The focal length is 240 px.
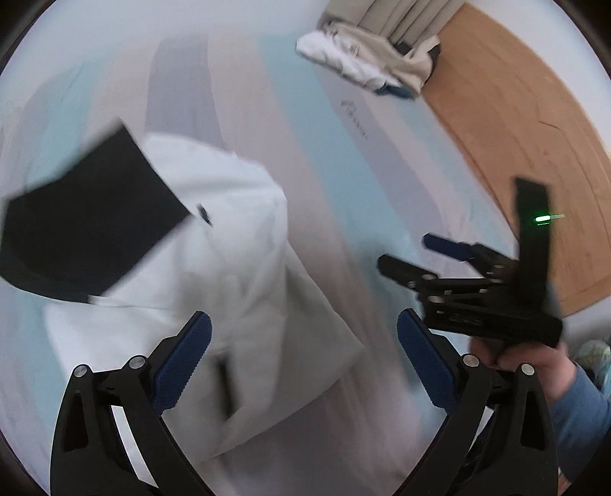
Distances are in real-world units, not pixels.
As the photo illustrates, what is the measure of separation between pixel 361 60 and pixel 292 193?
0.531 m

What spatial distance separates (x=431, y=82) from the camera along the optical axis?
0.644m

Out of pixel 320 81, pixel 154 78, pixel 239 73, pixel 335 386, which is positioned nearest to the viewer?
pixel 335 386

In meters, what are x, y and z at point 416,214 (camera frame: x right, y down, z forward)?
(0.242, -0.079, 0.456)

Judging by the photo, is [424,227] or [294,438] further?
[424,227]

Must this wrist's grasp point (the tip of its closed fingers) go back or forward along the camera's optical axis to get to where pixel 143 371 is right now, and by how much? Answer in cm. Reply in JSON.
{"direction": "back", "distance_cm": 7.2}

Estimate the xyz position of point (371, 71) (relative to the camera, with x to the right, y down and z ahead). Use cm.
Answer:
(19.9, -52.5, 51.2)

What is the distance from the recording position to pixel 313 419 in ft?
0.779

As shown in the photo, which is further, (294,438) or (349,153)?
(349,153)

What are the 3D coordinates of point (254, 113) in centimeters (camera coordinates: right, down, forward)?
(-9.4, -26.6, 39.0)

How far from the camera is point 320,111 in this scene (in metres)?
0.464

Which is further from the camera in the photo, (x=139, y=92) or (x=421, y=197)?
(x=421, y=197)

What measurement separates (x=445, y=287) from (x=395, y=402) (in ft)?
0.806

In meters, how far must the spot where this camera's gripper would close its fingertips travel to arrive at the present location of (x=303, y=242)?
0.205

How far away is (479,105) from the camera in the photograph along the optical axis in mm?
538

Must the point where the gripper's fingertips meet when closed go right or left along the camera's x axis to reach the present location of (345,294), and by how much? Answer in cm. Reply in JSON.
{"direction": "right", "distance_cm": 6.0}

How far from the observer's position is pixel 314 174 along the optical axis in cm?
39.1

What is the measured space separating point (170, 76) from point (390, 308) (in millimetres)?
624

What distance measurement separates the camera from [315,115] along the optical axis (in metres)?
0.453

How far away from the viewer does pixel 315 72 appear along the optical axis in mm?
504

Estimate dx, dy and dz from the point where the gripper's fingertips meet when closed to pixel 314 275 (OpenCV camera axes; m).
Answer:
(0.015, -0.003, 0.185)

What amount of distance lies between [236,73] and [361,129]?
1.062ft

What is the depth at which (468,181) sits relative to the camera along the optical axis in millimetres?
627

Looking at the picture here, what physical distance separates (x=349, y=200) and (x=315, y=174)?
0.075m

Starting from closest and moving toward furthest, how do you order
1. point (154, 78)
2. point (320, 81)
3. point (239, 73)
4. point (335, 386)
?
1. point (335, 386)
2. point (154, 78)
3. point (239, 73)
4. point (320, 81)

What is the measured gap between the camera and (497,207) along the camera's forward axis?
645mm

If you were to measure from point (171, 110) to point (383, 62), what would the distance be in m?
0.620
